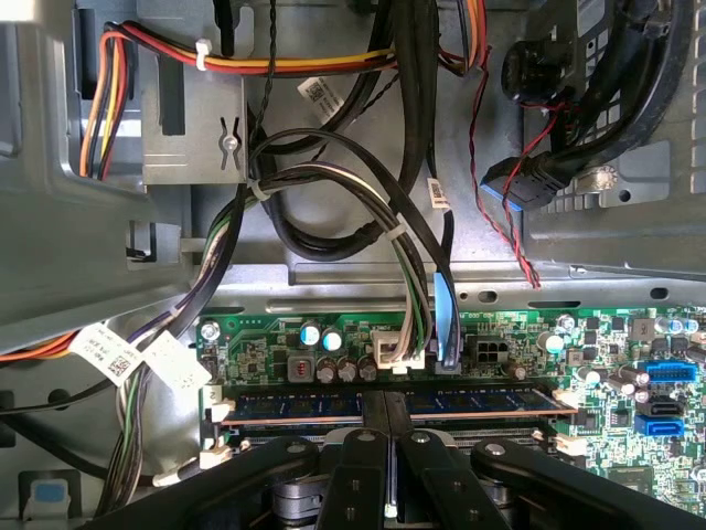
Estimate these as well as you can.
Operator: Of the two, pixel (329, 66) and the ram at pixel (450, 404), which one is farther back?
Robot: ram at pixel (450, 404)
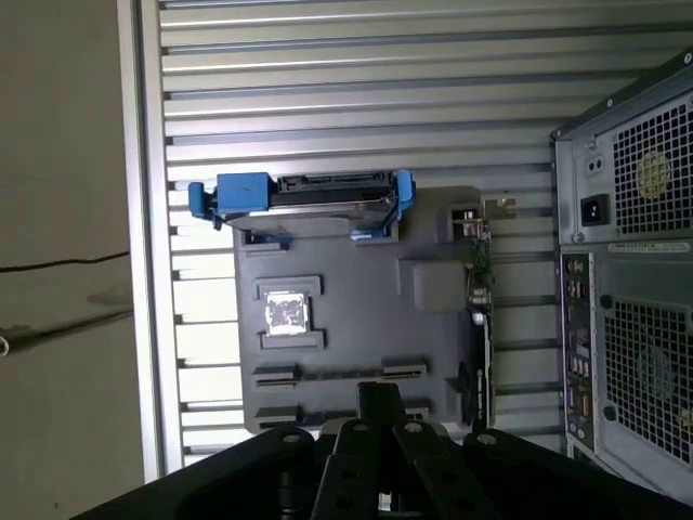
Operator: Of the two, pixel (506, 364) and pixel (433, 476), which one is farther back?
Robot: pixel (506, 364)
